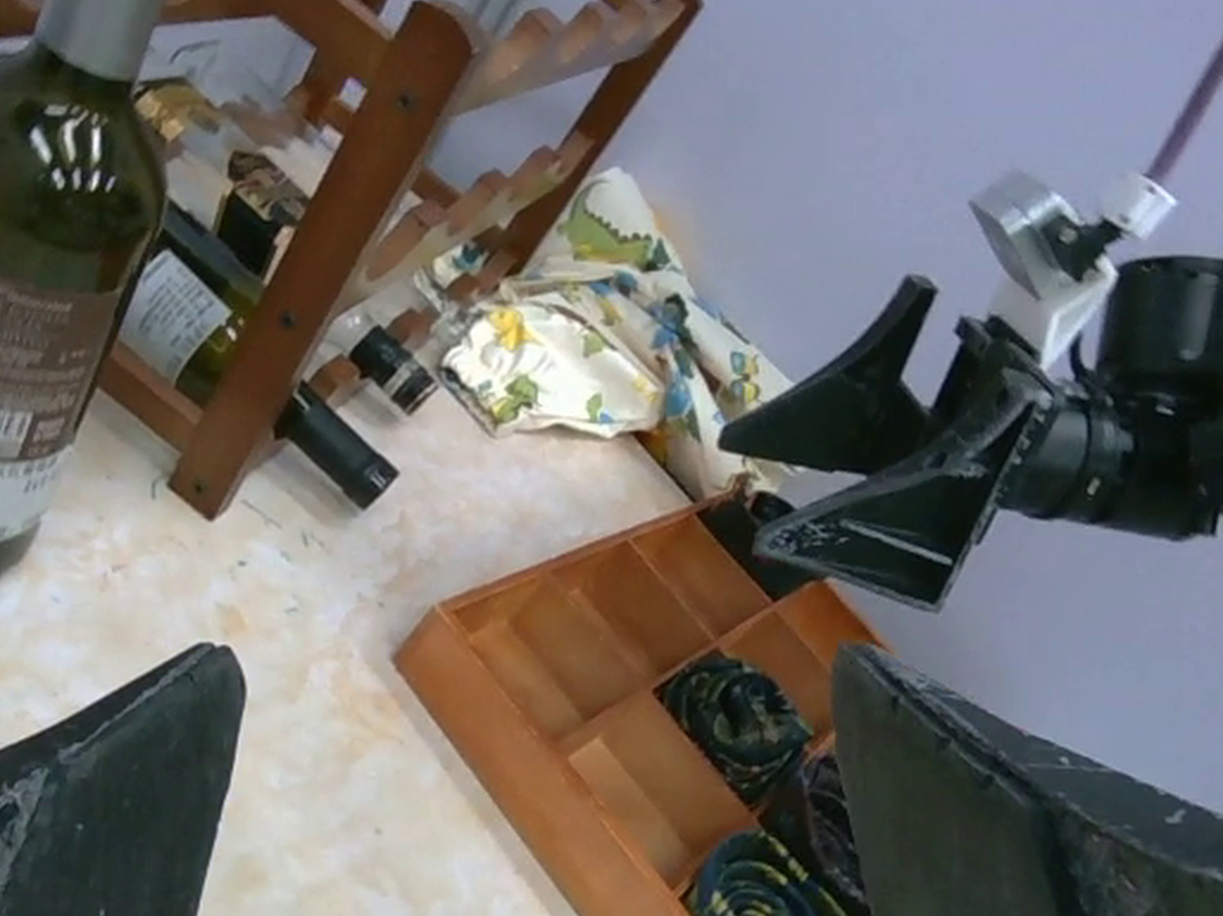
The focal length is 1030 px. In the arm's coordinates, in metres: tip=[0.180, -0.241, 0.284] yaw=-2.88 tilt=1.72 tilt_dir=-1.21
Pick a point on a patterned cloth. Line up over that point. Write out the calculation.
Patterned cloth: at (769, 914)
Going straight down, the gripper lands: below the image
Offset right in the image ≈ 0.271 m
Offset up in the image ≈ 0.155 m
Image right, in the arm's axes = (cos(yaw), sin(yaw)) = (cos(-2.88), sin(-2.88)) = (-0.966, -0.259)
Image up, in the arm's axes = (-sin(yaw), cos(yaw)) = (0.259, -0.966)
Move = offset right × image right + offset up × image up = 0.271 × (-0.966, -0.259) + 0.155 × (0.259, -0.966) = (-0.222, -0.220) m
New position = tip + move = (0.180, -0.241) + (-0.222, -0.220) = (-0.042, -0.461) m
Length of the move = √((-0.222)² + (-0.220)²) = 0.313 m
Lined up already (within 0.02 m)? 0.313 ≥ 0.02, so no
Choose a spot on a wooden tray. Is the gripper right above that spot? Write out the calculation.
Wooden tray: at (538, 660)
Going straight down, the gripper lands: below the image
Offset right in the image ≈ 0.168 m
Offset up in the image ≈ 0.298 m
Image right, in the arm's axes = (cos(yaw), sin(yaw)) = (cos(-2.88), sin(-2.88)) = (-0.966, -0.259)
Image up, in the arm's axes = (-sin(yaw), cos(yaw)) = (0.259, -0.966)
Move = offset right × image right + offset up × image up = 0.168 × (-0.966, -0.259) + 0.298 × (0.259, -0.966) = (-0.085, -0.331) m
New position = tip + move = (0.180, -0.241) + (-0.085, -0.331) = (0.095, -0.572) m
Length of the move = √((-0.085)² + (-0.331)²) = 0.342 m
Lined up (within 0.02 m)? 0.342 ≥ 0.02, so no
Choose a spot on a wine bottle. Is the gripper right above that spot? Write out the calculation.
Wine bottle: at (196, 298)
Going straight down, the gripper lands: below the image
Offset right in the image ≈ -0.077 m
Offset up in the image ≈ 0.367 m
Image right, in the arm's axes = (cos(yaw), sin(yaw)) = (cos(-2.88), sin(-2.88)) = (-0.966, -0.259)
Image up, in the arm's axes = (-sin(yaw), cos(yaw)) = (0.259, -0.966)
Move = offset right × image right + offset up × image up = -0.077 × (-0.966, -0.259) + 0.367 × (0.259, -0.966) = (0.169, -0.335) m
New position = tip + move = (0.180, -0.241) + (0.169, -0.335) = (0.349, -0.576) m
Length of the move = √(0.169² + (-0.335)²) = 0.375 m
Lined up (within 0.02 m)? 0.375 ≥ 0.02, so no
